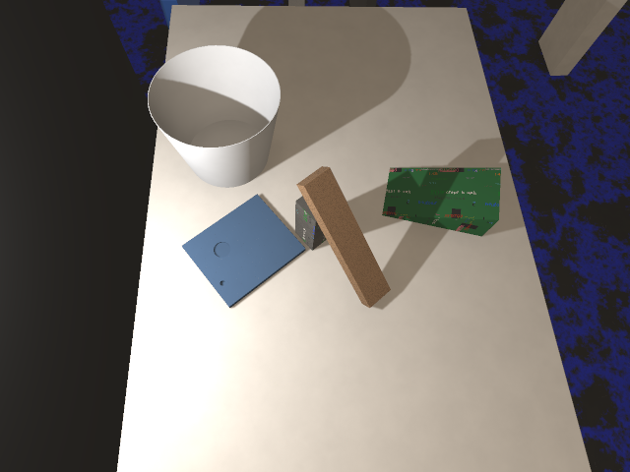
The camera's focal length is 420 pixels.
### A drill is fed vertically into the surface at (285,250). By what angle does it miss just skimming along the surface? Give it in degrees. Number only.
90

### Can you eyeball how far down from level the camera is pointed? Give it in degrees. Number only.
66

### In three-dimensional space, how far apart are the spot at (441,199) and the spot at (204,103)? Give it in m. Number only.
0.48

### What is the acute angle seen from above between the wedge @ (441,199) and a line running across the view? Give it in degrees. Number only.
12

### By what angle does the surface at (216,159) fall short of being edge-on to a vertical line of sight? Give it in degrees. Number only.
9

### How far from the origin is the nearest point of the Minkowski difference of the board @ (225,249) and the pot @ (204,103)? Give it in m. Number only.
0.03

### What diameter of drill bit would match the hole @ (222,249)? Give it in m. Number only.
0.03

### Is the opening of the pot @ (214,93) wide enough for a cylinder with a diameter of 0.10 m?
yes

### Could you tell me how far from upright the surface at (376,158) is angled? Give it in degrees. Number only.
90

